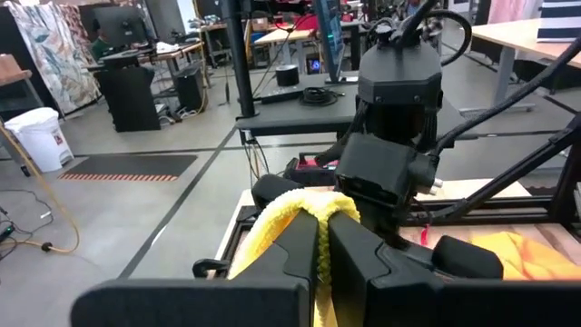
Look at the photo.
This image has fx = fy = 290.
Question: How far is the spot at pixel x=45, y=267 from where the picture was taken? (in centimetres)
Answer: The distance between the lens and the spot at pixel x=45, y=267 is 200 centimetres.

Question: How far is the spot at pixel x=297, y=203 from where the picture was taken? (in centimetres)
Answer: The distance between the lens and the spot at pixel x=297, y=203 is 10 centimetres.

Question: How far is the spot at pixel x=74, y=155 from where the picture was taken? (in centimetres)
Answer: The distance between the lens and the spot at pixel x=74, y=155 is 367 centimetres.

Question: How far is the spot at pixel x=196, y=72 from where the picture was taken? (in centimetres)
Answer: The distance between the lens and the spot at pixel x=196, y=72 is 455 centimetres.

